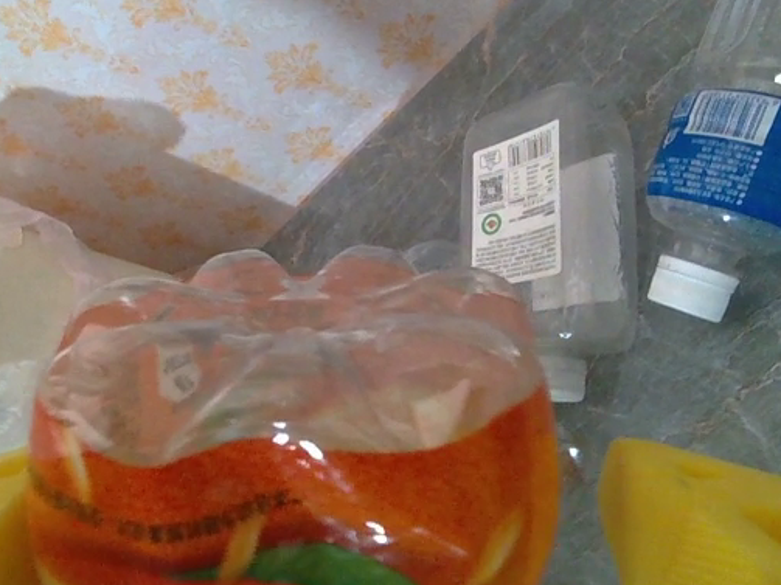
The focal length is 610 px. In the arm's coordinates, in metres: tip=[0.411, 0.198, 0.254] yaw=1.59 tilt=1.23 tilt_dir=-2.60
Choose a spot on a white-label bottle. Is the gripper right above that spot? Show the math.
White-label bottle: pixel (548, 214)
Spot straight below the gripper: right of the image
Gap right in the image ~ -0.076 m
Gap up in the image ~ 0.145 m
Image right, in the arm's axes = (cos(yaw), sin(yaw)) = (cos(1.59), sin(1.59)) = (-0.019, 1.000)
Image up, in the arm's axes = (-sin(yaw), cos(yaw)) = (-1.000, -0.019)
Move = gap right * image right + gap up * image up = -0.076 * (-0.019, 1.000) + 0.145 * (-1.000, -0.019) = (-0.144, -0.079) m
Target = tip + move = (0.411, 0.198) + (-0.144, -0.079) = (0.267, 0.119) m
Length of the move = sqrt((-0.144)**2 + (-0.079)**2) = 0.164 m
Lined up (within 0.02 m)? 0.164 >= 0.02, so no
